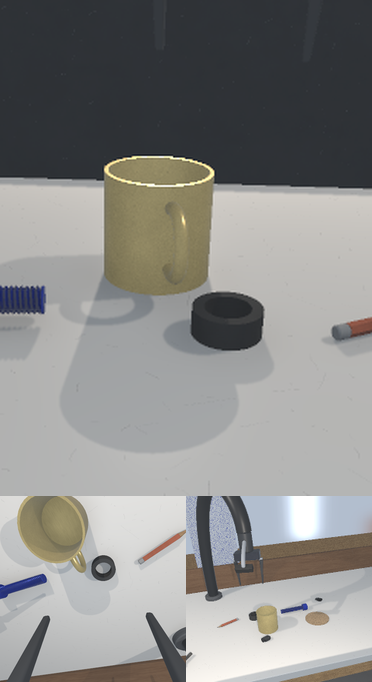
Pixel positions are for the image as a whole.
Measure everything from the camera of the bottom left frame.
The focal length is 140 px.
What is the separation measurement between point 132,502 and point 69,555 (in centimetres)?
13.5

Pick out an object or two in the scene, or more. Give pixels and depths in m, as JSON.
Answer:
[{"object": "bolt", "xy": [16, 587], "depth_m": 0.289}, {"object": "pencil", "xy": [162, 546], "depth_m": 0.253}, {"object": "mug", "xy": [54, 527], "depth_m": 0.245}]

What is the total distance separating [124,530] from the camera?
0.815ft

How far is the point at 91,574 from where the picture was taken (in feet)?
0.97

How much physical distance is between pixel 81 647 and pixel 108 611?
17.1cm

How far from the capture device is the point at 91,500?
0.743ft

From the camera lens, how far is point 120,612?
0.35 metres

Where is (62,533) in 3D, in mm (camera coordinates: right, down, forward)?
(-54, -99, 250)

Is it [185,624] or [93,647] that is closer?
[185,624]

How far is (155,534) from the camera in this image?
0.25 m

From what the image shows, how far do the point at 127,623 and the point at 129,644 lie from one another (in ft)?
0.31

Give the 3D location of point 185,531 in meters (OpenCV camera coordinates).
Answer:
(0.161, -0.100, 0.240)

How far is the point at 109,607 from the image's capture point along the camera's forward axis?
34.4cm

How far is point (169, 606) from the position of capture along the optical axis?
1.110 feet

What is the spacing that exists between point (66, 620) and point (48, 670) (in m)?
0.28

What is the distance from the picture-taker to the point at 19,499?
0.749ft

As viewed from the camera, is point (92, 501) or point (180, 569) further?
point (180, 569)

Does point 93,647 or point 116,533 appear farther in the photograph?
point 93,647
